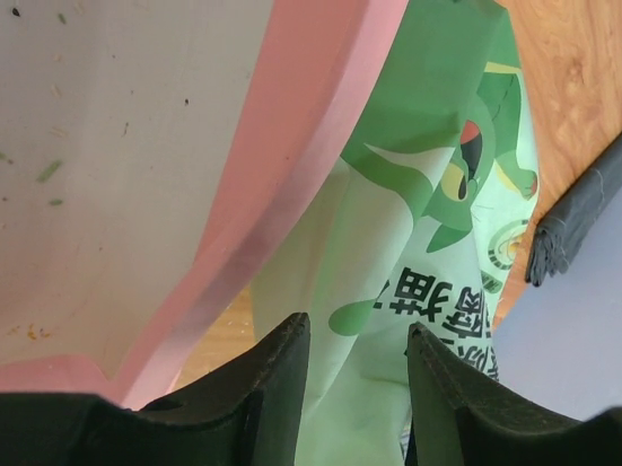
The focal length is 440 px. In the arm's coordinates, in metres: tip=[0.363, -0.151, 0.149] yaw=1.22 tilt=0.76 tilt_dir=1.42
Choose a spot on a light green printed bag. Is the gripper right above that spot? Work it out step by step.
Light green printed bag: pixel (405, 239)
Where the gripper would land: (348, 321)
Error right in the picture: about 0.030 m
Error up in the picture: about 0.018 m
Picture right, in the arm's axes = (cos(yaw), sin(yaw)) = (cos(1.22), sin(1.22)) = (0.344, 0.939)
Picture up, in the arm's axes = (-sin(yaw), cos(yaw)) = (-0.939, 0.344)
Move = error right * picture right + error up * picture up = 0.030 * (0.344, 0.939) + 0.018 * (-0.939, 0.344) = (-0.007, 0.034) m
Target = tip + move = (0.363, -0.151) + (-0.007, 0.034) = (0.356, -0.117) m
Distance to move = sqrt((-0.007)^2 + 0.034^2) = 0.035 m
Lined up (within 0.02 m)? 0.035 >= 0.02, so no
